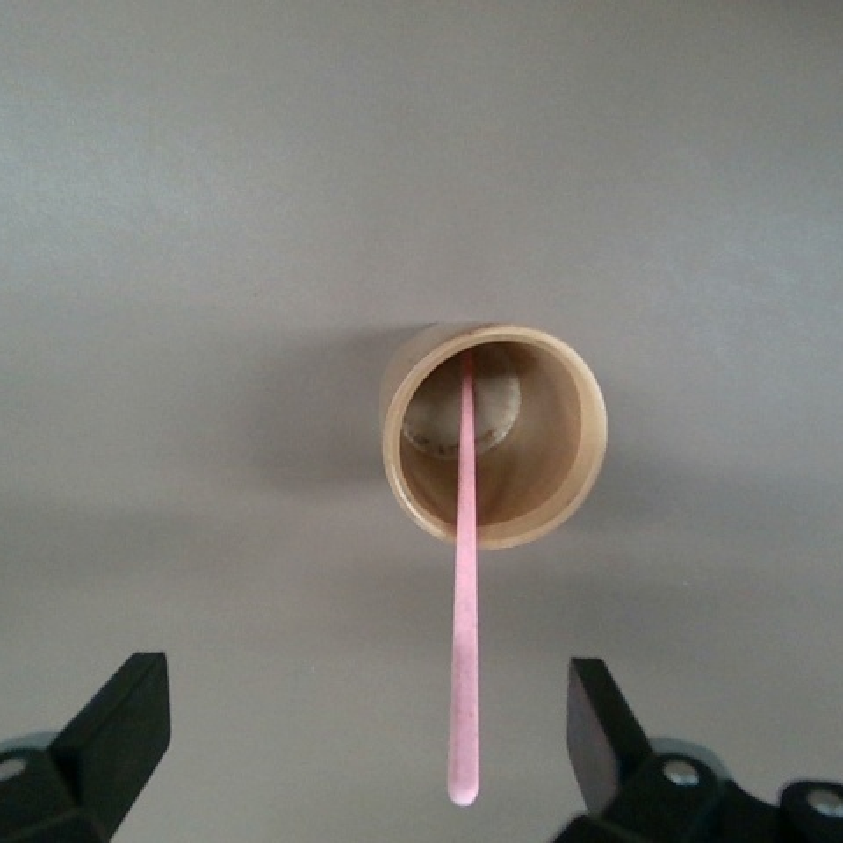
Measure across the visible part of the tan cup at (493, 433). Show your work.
Actual size ≈ 8.1 cm
Opposite edges: (493, 325), (493, 548)
Size in the image = 548 - 325 = 223 px
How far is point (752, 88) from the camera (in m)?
0.351
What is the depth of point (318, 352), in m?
0.358
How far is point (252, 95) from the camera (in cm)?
33.5
